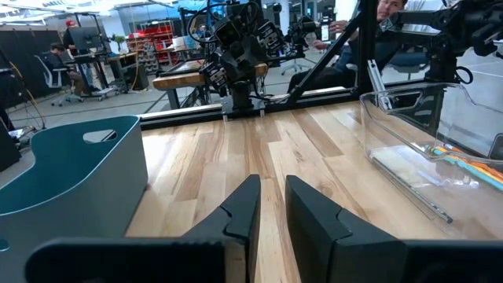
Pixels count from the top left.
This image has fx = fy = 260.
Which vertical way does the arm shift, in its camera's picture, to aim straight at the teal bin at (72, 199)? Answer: Seen from the hand camera, aiming at the teal bin at (72, 199) calls for a shift down.
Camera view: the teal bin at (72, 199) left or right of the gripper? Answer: The teal bin at (72, 199) lies to the gripper's left.
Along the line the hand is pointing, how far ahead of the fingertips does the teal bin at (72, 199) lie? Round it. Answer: The axial distance from the jaws to the teal bin at (72, 199) is 11 cm.
